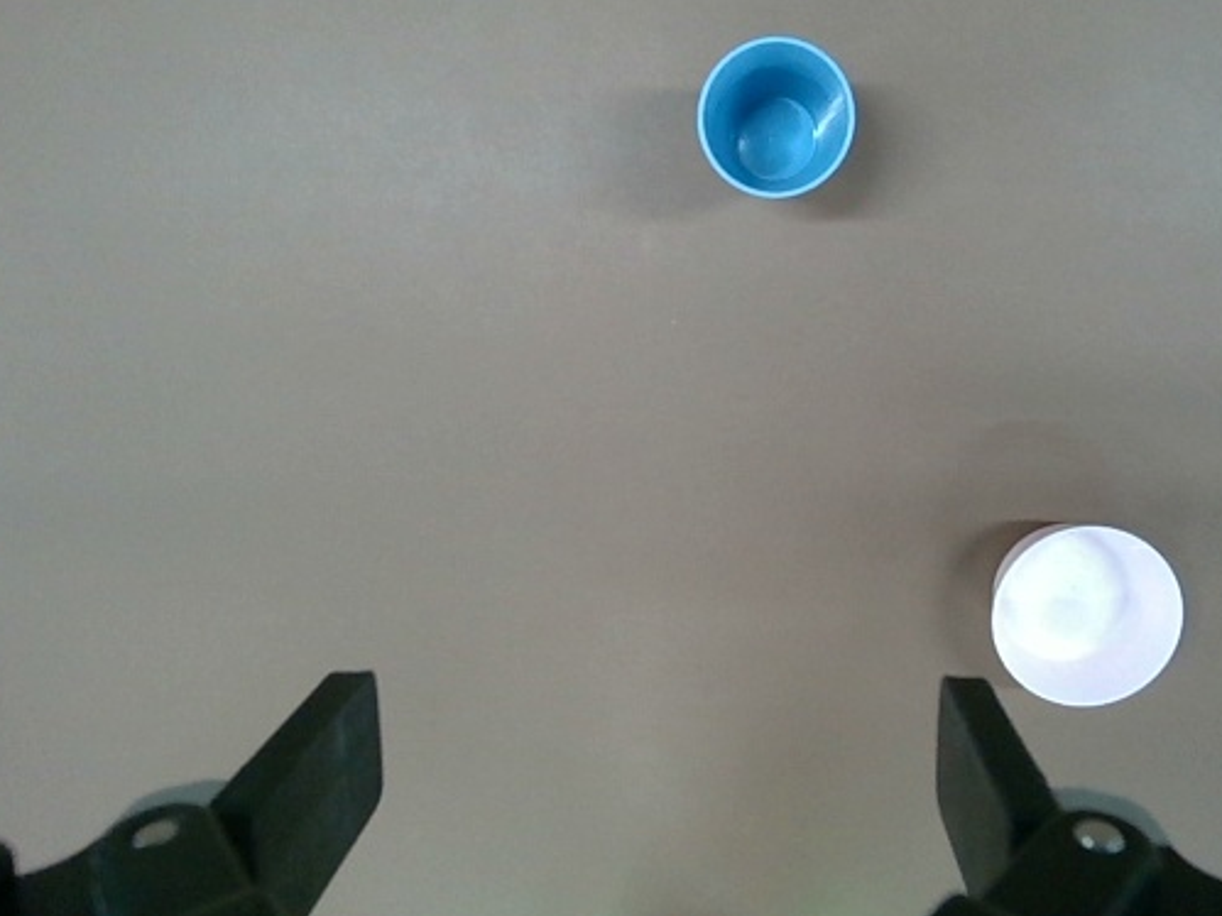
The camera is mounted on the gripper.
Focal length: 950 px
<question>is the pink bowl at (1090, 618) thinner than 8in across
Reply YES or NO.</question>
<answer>YES</answer>
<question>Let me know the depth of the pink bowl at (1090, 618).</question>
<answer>24.9in</answer>
